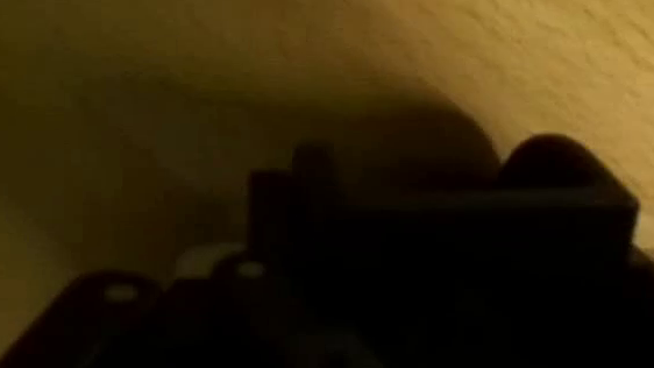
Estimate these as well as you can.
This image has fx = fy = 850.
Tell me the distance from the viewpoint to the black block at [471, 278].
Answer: Roughly 0.130 m.
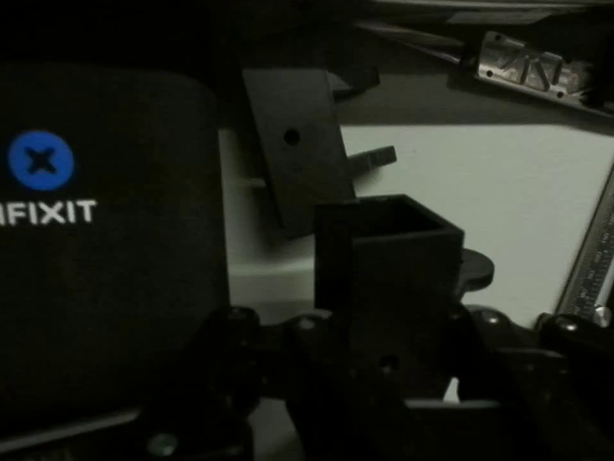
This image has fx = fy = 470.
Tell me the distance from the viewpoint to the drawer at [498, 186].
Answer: Roughly 0.226 m.
